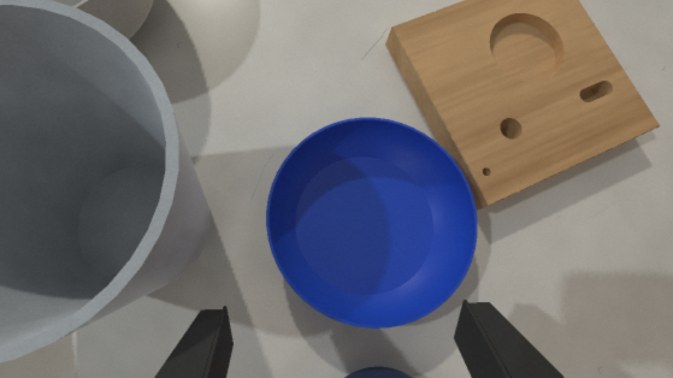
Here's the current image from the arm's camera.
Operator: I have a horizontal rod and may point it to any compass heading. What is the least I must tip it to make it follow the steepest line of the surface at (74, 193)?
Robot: 81 deg
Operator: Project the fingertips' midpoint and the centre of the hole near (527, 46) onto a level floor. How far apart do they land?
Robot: 168 mm
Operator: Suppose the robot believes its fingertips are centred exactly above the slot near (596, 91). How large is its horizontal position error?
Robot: 175 mm
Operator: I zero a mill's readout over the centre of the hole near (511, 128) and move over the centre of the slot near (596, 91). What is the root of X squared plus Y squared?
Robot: 52 mm
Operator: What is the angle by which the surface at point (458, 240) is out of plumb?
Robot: 31 deg
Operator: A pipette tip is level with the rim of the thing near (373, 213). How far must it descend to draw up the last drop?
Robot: 18 mm
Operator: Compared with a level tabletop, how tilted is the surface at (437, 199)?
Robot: 41 deg
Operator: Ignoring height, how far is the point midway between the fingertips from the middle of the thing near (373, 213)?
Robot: 44 mm
